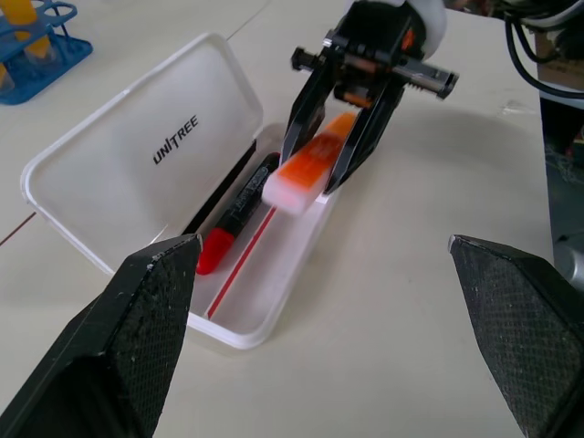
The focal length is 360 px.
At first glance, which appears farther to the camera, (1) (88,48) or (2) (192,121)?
(1) (88,48)

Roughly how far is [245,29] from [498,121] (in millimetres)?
341

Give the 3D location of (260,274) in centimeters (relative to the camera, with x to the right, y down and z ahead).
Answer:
(-2.2, 3.8, 25.4)

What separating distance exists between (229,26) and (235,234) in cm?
36.3

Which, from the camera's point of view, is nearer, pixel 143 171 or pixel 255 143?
pixel 143 171

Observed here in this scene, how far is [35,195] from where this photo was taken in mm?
184

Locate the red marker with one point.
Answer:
(239, 213)

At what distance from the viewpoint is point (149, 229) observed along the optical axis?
0.240 meters

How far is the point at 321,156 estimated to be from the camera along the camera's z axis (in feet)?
0.691

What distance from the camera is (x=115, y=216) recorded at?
22.0 cm

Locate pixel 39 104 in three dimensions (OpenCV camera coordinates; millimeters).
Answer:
(-259, -119, 365)

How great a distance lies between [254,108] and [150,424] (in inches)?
11.69

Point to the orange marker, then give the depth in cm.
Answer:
(310,166), 20.2 cm

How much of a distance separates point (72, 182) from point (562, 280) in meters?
0.221

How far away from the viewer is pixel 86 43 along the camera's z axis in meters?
0.432

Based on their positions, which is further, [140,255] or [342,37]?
[342,37]

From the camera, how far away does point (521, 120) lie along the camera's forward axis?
1.319 ft

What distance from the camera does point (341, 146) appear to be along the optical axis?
0.729ft

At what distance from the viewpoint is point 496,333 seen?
7.9 cm
